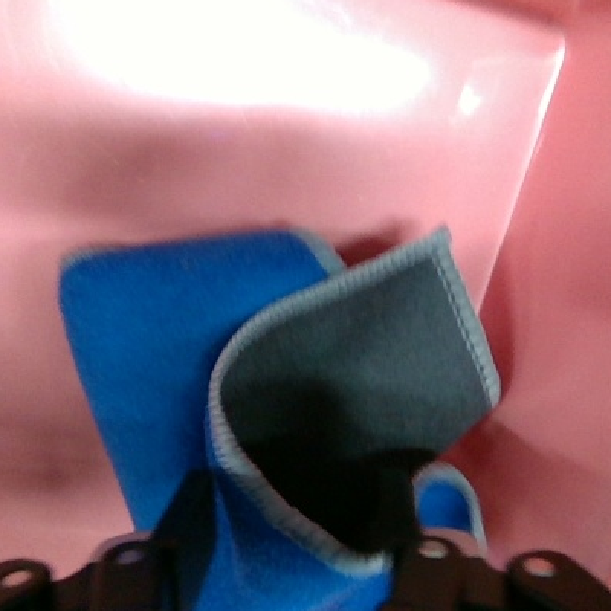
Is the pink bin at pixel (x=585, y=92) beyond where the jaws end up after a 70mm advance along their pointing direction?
no
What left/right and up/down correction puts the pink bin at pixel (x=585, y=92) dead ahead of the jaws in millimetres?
right by 91mm, up by 117mm
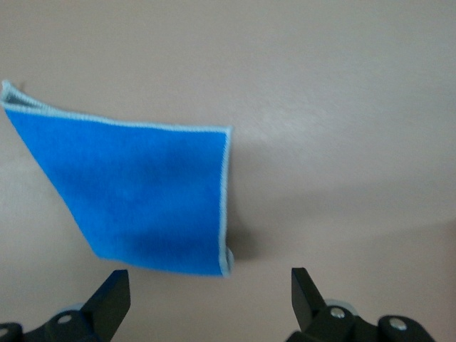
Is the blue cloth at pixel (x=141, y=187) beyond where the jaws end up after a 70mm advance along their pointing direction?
yes
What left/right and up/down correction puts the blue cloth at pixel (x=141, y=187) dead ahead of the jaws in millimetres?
left by 71mm, up by 35mm
